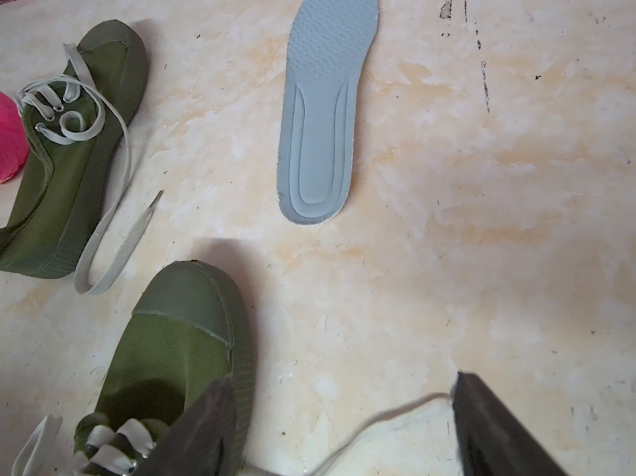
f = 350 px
* **L/R of the loose grey-blue insole w.r.t. gripper:** left
* **remaining stroke from fingertips to the loose grey-blue insole:** 26 cm
* **Hand cam up/down from the gripper's centerline for the loose grey-blue insole:** up
